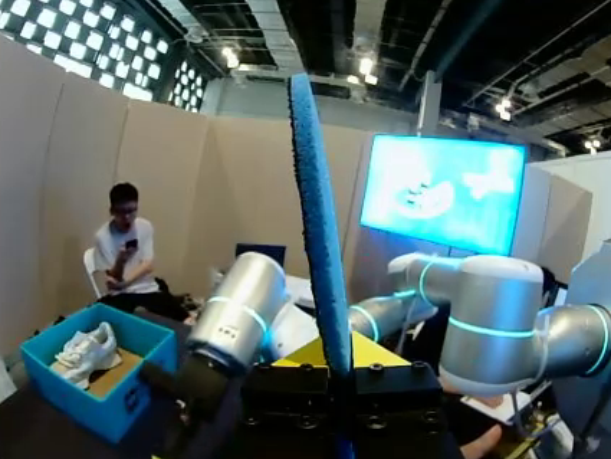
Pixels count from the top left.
By my estimate, point (135, 61) is 15 ft from the camera.
For the insole at (319, 239) versus point (272, 28), the deeper object is point (272, 28).
In the comparison between point (478, 97) and point (398, 425), the closer to the camera is point (398, 425).
For point (125, 127) versus point (551, 114), the deeper object is point (551, 114).
